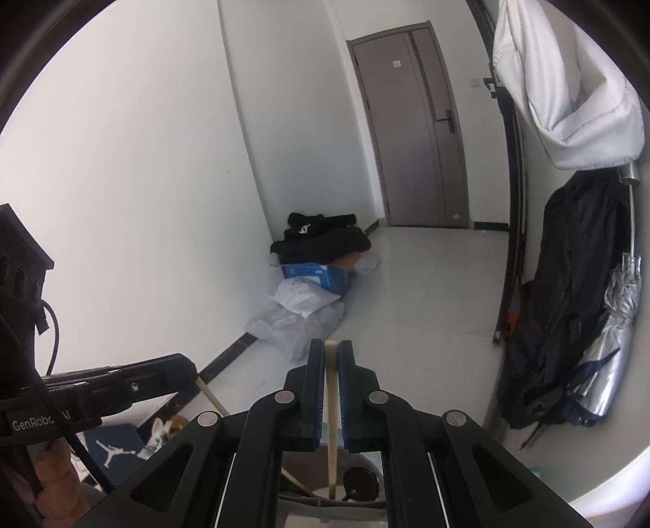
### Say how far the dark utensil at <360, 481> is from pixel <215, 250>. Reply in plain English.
The dark utensil at <360, 481> and pixel <215, 250> are 43.6 inches apart.

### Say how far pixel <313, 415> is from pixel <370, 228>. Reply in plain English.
Pixel <313, 415> and pixel <370, 228> are 96.0 inches apart.

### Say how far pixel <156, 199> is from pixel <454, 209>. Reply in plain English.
Pixel <156, 199> and pixel <454, 209> are 90.4 inches apart.

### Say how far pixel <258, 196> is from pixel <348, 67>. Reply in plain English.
Pixel <258, 196> and pixel <348, 67> are 70.4 inches apart.

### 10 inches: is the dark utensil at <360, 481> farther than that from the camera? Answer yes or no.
No.

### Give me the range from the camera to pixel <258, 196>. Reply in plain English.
The camera depth at pixel <258, 196> is 48.4 inches.

